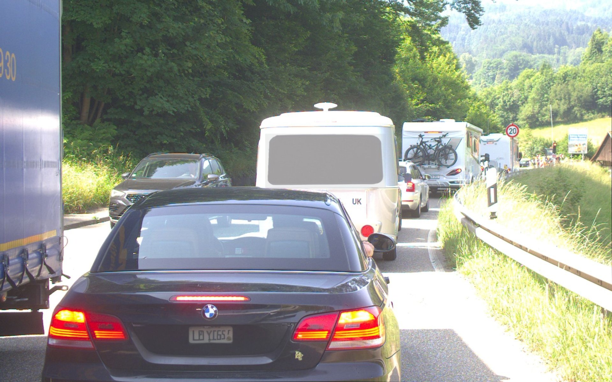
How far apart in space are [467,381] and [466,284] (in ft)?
19.8

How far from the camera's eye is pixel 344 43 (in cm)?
5087

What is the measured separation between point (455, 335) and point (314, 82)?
34.5m

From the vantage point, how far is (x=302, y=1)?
4745 centimetres

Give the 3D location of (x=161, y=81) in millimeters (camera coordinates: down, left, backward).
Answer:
(-3357, 4573, -35088)

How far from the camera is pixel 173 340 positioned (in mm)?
4721

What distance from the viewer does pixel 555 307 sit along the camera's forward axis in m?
9.16

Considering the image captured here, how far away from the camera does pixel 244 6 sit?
126 feet

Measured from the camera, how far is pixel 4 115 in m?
6.98

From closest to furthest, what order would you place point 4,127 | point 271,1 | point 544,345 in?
point 4,127
point 544,345
point 271,1

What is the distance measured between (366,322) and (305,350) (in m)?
0.55

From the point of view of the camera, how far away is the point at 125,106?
37051 millimetres

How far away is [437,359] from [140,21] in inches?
1072

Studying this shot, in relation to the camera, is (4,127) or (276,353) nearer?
(276,353)

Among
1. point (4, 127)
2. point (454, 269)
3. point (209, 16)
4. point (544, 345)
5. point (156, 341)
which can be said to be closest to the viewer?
point (156, 341)

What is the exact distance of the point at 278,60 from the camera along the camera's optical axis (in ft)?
143

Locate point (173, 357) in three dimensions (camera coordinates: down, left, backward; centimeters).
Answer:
(73, 56, -469)

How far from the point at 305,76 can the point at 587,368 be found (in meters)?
36.6

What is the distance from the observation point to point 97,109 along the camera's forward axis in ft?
120

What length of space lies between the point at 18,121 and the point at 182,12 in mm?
27064

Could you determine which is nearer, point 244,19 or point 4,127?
point 4,127

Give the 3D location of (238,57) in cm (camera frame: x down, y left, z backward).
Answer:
(-470, 240, -3977)

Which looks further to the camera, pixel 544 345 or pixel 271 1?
pixel 271 1
